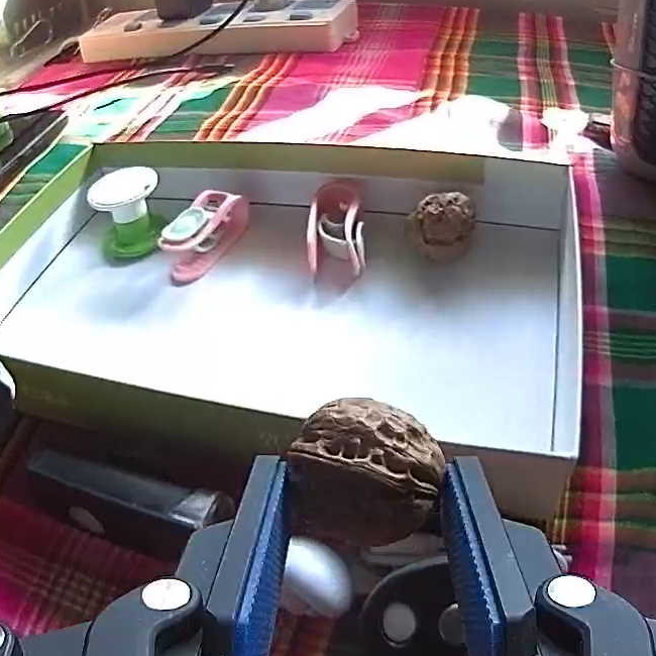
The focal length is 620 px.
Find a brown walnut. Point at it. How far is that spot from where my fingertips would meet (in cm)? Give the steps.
Where the fingertips would meet: pixel (364, 489), depth ≈ 12.9 cm
Brown walnut: pixel (366, 468), depth ≈ 10.9 cm
Forward = object depth - fingertip depth = 10.9 - 12.9 = -2.0 cm
Right of the fingertips ≈ 0.0 cm
Down from the fingertips ≈ -0.9 cm
Total distance = √(forward² + right² + down²) = √((-2.0)² + 0.0² + (-0.9)²) = 2.2 cm
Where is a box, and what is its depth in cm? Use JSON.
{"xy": [473, 345], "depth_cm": 22.3}
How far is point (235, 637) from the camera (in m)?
0.072
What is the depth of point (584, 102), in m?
0.370
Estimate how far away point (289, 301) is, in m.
0.247
